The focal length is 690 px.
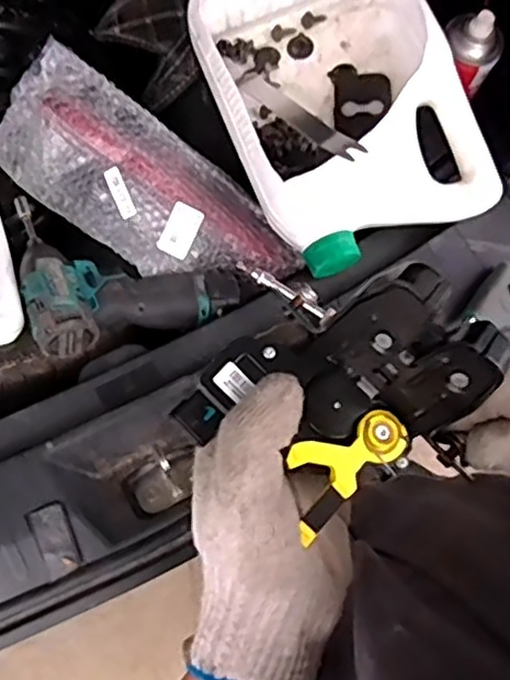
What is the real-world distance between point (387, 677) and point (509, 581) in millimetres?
81

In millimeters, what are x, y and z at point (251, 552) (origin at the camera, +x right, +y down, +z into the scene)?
(-1, 84, 272)

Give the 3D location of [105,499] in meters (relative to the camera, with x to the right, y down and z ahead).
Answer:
(-0.130, 0.139, 0.589)

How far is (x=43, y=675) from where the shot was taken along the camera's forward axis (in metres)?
1.180

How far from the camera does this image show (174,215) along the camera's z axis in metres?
0.690

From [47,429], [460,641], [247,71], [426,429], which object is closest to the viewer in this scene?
[460,641]

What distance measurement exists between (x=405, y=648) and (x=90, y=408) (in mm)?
416

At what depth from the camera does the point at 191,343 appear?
25.50 inches

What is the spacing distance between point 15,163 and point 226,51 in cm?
25.4

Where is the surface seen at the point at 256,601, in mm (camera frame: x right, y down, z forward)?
(0, 106, 278)

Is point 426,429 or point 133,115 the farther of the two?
point 133,115

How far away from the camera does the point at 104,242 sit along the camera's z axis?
690mm

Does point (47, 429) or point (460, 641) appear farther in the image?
point (47, 429)

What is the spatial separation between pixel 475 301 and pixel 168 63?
40.9 cm

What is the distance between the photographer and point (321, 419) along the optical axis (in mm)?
310

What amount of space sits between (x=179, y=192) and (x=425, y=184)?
0.233 metres

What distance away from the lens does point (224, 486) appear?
0.277 m

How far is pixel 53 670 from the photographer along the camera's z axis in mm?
1187

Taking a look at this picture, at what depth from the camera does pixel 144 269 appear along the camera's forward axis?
2.241 feet

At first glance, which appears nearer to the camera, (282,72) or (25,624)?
(25,624)

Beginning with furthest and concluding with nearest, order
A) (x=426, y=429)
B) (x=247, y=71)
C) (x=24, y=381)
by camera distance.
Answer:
(x=247, y=71), (x=24, y=381), (x=426, y=429)

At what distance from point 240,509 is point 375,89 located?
583 millimetres

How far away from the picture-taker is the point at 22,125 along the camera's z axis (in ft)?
2.302
